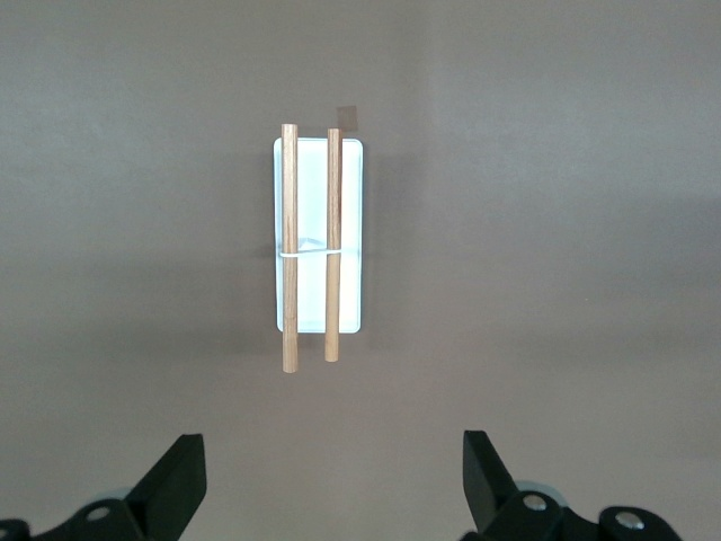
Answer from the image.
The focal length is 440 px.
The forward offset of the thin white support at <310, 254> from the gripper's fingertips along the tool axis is 11.4 in.
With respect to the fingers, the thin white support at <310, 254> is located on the left.
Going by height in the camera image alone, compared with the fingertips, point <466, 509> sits lower.
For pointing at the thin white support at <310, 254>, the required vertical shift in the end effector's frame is up.
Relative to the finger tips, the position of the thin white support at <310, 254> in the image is higher.
